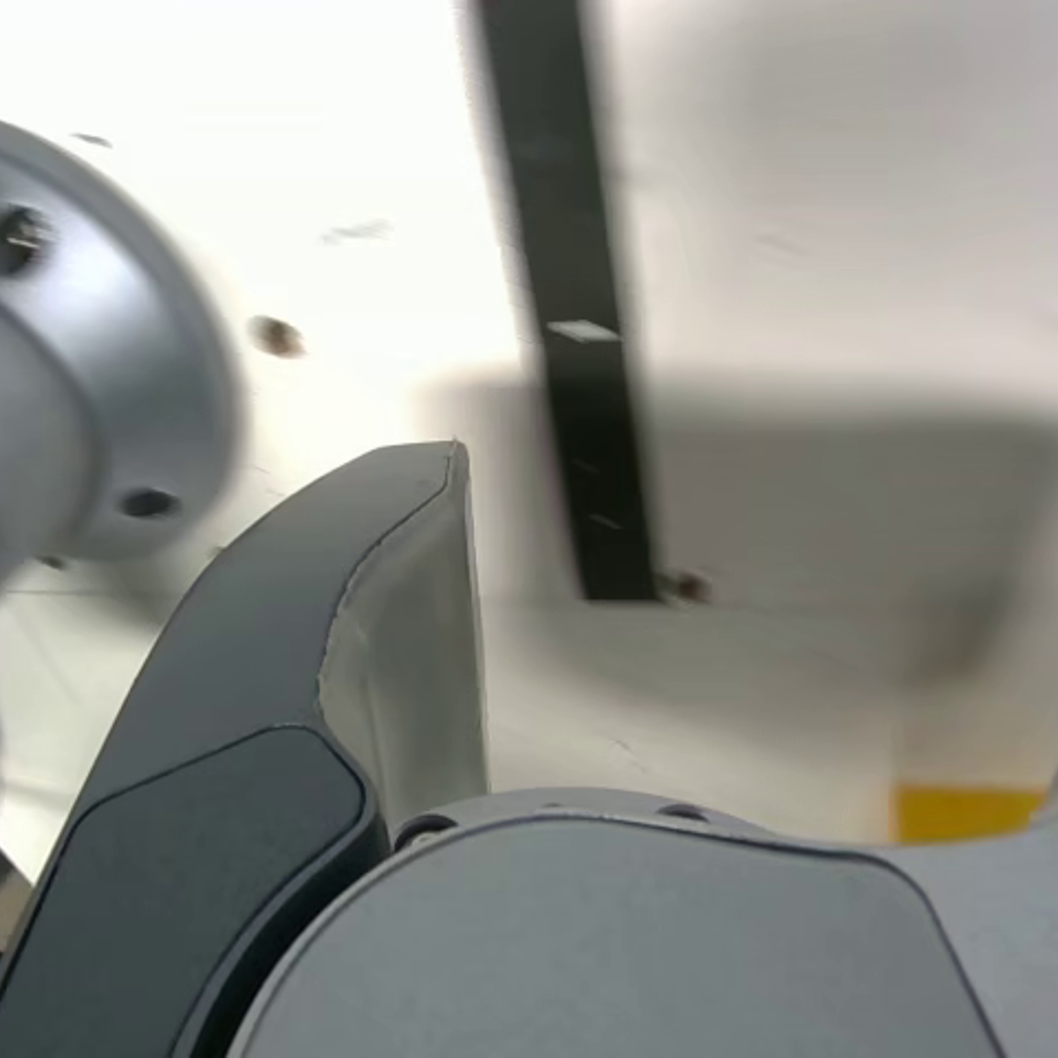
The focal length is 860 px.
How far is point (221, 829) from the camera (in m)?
0.068
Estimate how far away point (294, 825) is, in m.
0.067
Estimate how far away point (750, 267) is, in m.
0.145
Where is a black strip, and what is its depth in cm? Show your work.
Pixel: (576, 311)
Endpoints: (532, 305), (617, 293)
Size in pixels = √((617 - 532)² + (305 - 293)²) = 86 px
Real size ≈ 1.6 cm
Depth = focal length × real size / size in pixels = 860 × 1.6 / 86 = 16.0 cm
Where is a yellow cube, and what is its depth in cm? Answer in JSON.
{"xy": [964, 810], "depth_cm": 20.9}
